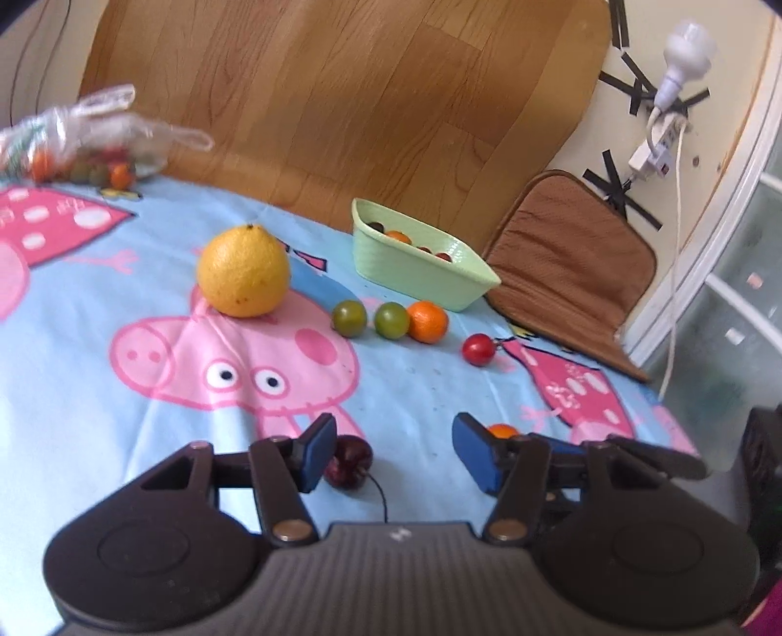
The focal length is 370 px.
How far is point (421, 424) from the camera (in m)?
0.23
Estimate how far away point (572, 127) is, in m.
0.42
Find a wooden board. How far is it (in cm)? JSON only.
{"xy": [427, 109], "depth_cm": 41.6}
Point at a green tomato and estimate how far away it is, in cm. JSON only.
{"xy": [392, 319], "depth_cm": 28.1}
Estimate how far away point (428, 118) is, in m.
0.42
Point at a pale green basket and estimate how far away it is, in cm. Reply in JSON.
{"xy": [397, 265], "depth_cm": 35.3}
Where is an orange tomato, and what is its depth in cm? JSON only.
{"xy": [427, 319], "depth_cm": 29.5}
